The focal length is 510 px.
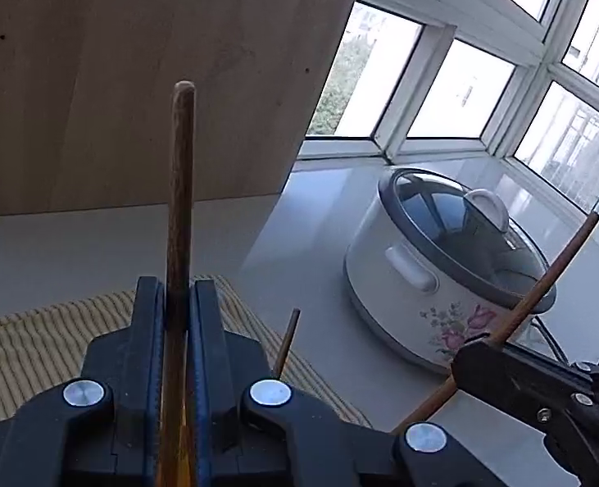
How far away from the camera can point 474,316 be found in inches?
20.49

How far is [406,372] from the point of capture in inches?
23.35

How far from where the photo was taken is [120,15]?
42.8cm

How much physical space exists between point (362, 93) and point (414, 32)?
0.573ft

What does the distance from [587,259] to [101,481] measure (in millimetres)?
1467

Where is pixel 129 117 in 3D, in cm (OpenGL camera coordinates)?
(-18.2, 13.6, -51.3)

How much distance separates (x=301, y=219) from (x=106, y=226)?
0.312 m

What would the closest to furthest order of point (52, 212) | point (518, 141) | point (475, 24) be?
1. point (52, 212)
2. point (475, 24)
3. point (518, 141)

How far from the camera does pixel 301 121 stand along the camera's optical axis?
2.364 feet

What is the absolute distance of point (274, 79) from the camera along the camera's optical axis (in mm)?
627

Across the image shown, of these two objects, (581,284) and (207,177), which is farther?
(581,284)

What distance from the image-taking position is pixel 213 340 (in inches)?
3.95

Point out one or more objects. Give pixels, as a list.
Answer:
- chopstick (181, 207)

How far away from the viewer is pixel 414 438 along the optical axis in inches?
3.11

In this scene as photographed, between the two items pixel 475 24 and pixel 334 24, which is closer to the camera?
pixel 334 24

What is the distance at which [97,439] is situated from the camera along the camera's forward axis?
0.240 feet

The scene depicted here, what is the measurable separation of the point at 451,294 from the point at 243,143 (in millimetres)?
336

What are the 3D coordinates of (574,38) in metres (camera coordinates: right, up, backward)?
(0.964, 0.613, -1.420)
